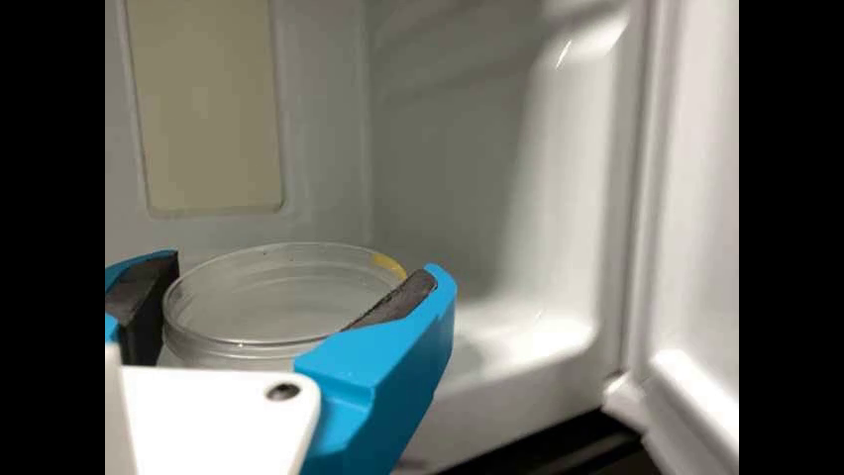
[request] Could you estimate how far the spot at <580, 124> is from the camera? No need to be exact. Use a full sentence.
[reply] Judging by eye, the spot at <580, 124> is 19 cm from the camera.
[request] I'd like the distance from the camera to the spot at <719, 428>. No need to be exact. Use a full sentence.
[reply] Seen from the camera, the spot at <719, 428> lies at a depth of 15 cm.
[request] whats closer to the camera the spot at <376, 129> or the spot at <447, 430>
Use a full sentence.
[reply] The spot at <376, 129> and the spot at <447, 430> differ in depth, and the closer of them is the spot at <447, 430>.
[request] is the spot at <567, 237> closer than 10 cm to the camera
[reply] No.
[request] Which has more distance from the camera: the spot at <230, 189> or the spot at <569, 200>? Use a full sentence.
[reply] Between the spot at <569, 200> and the spot at <230, 189>, the one lying at greater depth is the spot at <230, 189>.
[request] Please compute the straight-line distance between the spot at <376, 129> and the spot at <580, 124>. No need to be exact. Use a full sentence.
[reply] The estimated distance from the spot at <580, 124> to the spot at <376, 129> is 24 cm.
